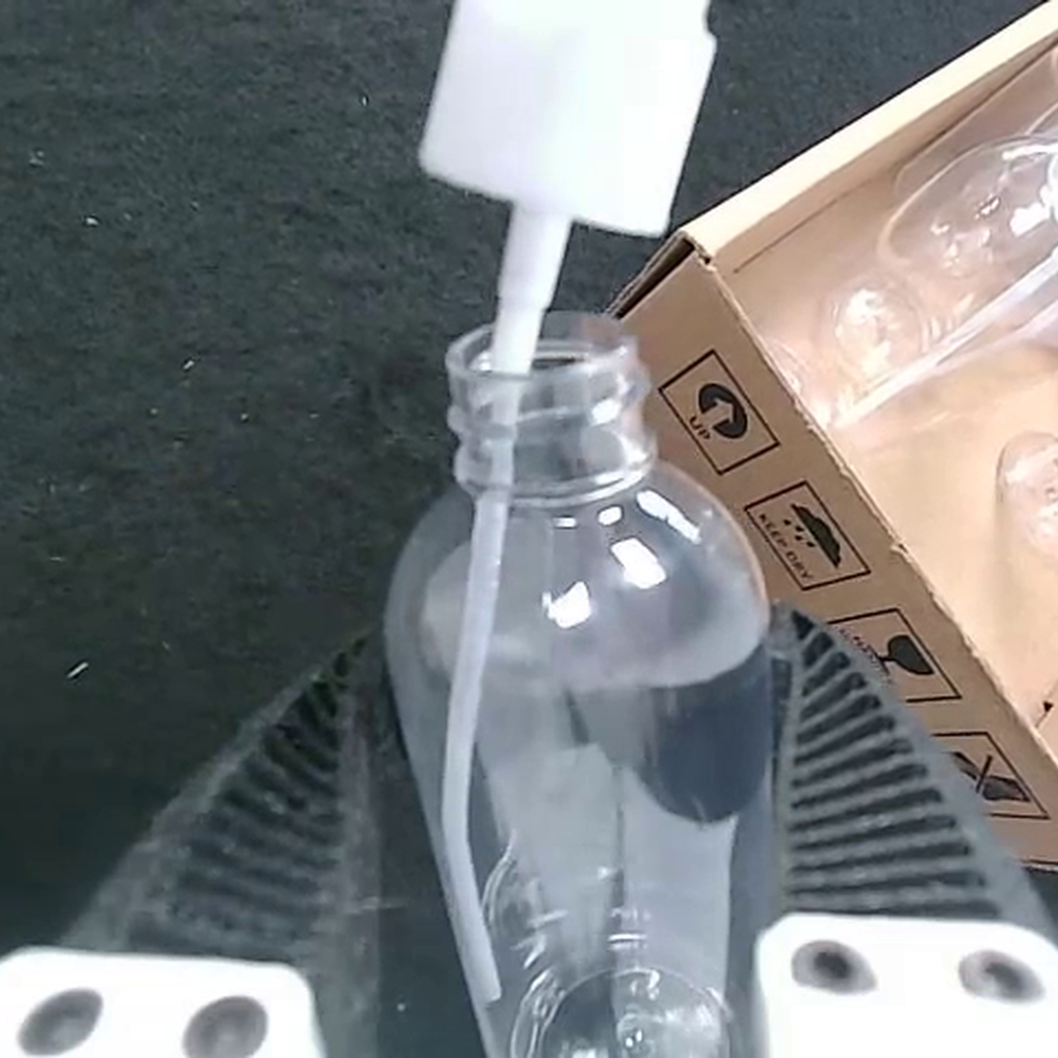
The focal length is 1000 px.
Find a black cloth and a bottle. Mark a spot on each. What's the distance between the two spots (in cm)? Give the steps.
Black cloth: pixel (184, 281), depth ≈ 20.5 cm
Bottle: pixel (624, 728), depth ≈ 11.7 cm
Gap across the image ≈ 11.3 cm
Depth gap = 20.5 - 11.7 = 8.8 cm
Distance = √(gap across the image² + depth gap²) = √(11.3² + 8.8²) = 14.3 cm
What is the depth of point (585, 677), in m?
0.115
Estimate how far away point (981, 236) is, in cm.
18.6
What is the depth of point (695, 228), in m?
0.195
